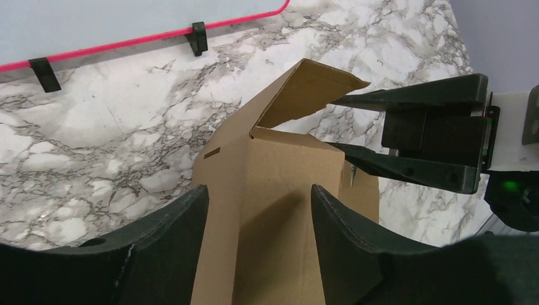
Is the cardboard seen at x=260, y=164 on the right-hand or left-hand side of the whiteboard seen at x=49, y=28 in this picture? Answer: right
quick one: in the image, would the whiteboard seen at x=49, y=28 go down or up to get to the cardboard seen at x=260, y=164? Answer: down
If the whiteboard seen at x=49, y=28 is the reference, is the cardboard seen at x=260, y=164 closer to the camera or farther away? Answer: closer
